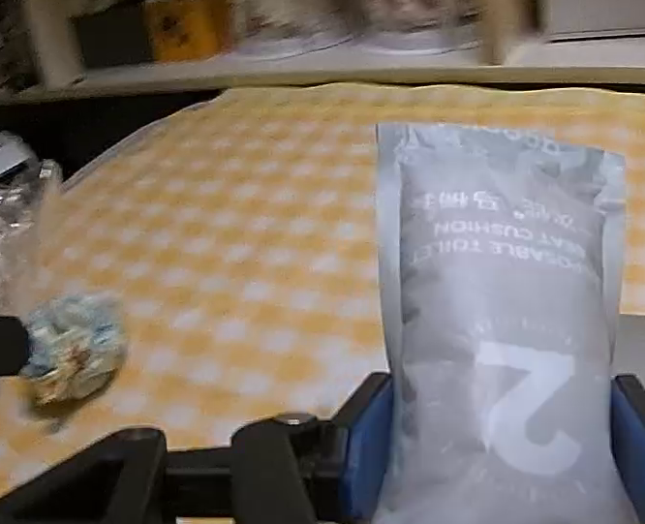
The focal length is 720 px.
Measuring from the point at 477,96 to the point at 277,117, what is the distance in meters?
0.212

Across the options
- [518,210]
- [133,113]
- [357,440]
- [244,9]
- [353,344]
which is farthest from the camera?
[133,113]

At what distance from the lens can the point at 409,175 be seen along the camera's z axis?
5.84 inches

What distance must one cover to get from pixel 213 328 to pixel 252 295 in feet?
0.133

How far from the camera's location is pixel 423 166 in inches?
5.84

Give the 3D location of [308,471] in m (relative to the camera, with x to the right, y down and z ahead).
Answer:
(-0.003, 0.029, 0.099)

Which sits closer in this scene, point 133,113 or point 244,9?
point 244,9

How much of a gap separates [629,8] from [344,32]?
353 millimetres

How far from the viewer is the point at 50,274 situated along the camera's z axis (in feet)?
1.944

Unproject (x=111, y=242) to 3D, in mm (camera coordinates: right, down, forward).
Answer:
(-188, -14, 619)

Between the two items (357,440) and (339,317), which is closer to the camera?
(357,440)

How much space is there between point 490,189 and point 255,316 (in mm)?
380

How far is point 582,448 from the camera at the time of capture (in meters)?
0.111

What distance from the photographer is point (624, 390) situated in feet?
0.377

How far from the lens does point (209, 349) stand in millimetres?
491

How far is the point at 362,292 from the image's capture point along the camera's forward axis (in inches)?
19.86

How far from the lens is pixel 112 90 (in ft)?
3.220

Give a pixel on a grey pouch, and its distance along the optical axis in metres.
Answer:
(504, 344), 0.122 metres
